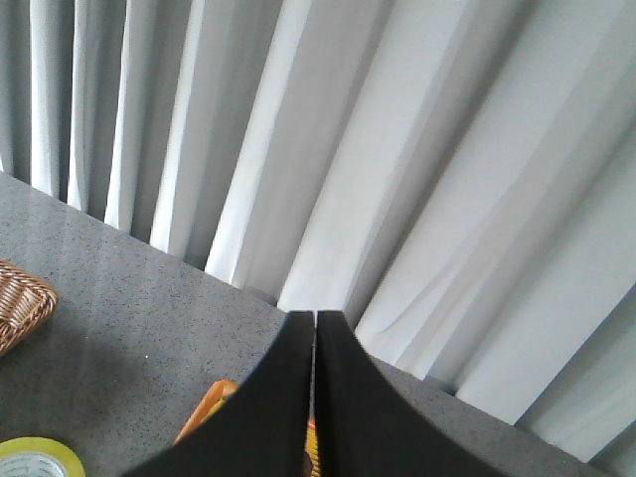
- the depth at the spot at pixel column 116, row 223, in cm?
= 81.2
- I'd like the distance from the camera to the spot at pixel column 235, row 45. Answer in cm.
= 65.5
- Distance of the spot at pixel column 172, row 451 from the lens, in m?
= 0.061
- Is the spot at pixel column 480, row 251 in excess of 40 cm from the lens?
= Yes
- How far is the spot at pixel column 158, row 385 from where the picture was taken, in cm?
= 62.2
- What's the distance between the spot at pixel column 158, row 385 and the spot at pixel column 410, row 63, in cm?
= 49.5
